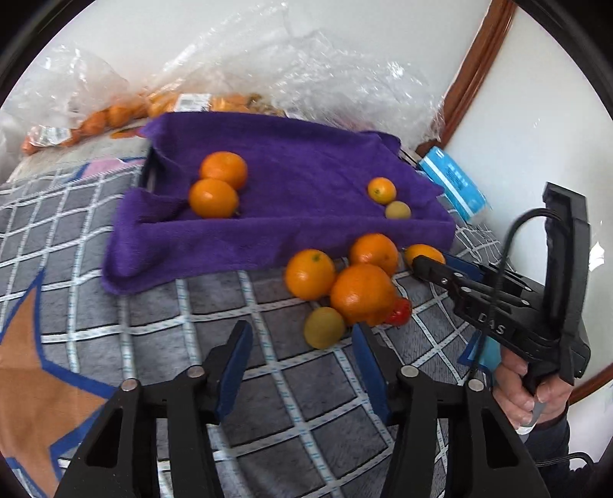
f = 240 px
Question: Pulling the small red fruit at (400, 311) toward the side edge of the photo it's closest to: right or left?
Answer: Right.

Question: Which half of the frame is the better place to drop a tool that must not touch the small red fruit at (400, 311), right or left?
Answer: Left.

